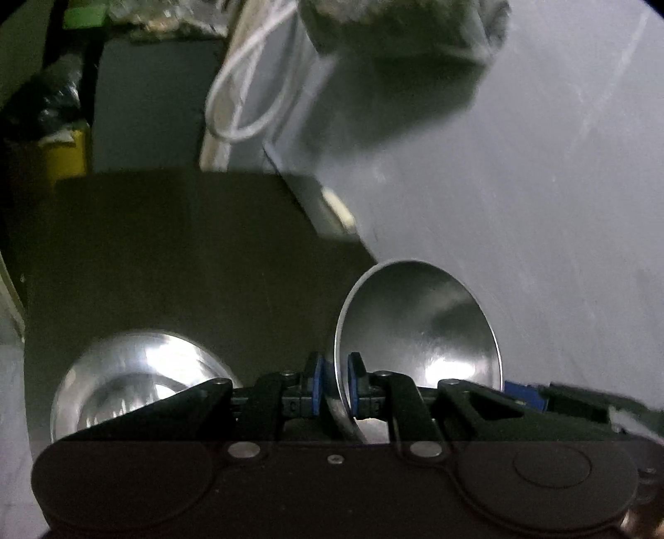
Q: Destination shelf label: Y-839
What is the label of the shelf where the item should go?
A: The item should go to the shelf labelled Y-839.
Q: Camera-to-dark table at <187, 249> range?
A: approx. 33.4 centimeters
Q: Is it the case that the spot at pixel <574, 136> is closer to the camera than the shiny steel bowl at <419, 328>?
A: no
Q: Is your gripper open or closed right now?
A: It is mostly closed, with only a narrow gap between the fingertips.
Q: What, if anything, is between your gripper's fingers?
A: The rim of a tilted, shiny metal bowl is between the fingers.
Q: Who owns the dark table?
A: Can't tell from the photo.
